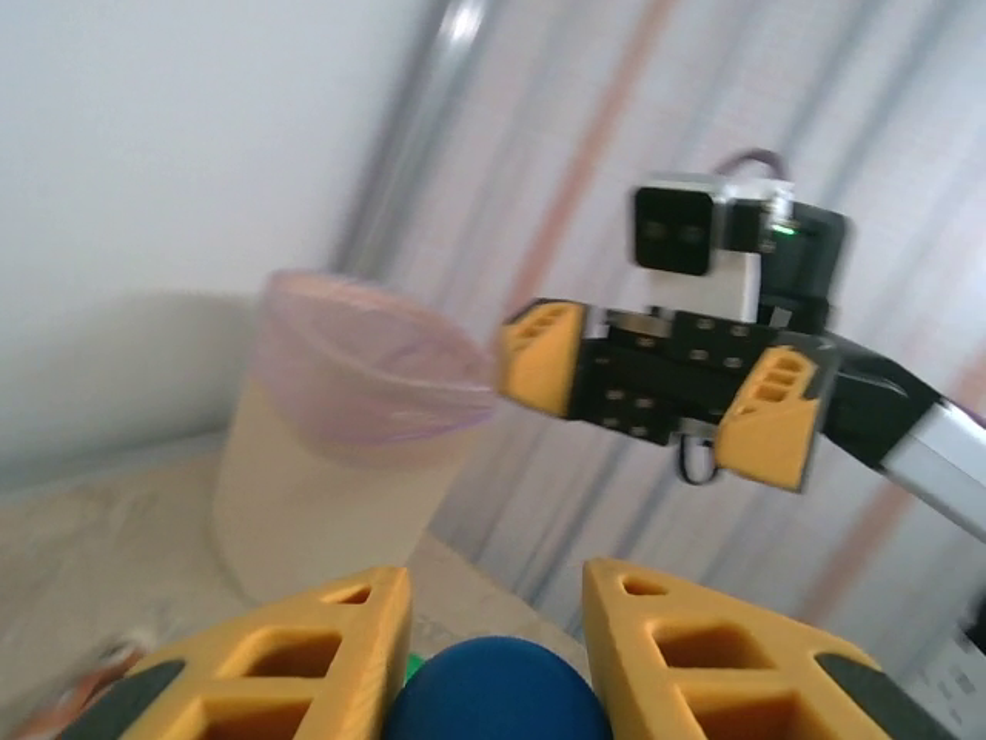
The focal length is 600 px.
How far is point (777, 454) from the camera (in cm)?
21.2
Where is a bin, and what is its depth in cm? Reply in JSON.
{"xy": [339, 447], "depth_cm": 54.3}
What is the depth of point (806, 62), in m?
0.69
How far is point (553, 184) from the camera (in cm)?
83.3
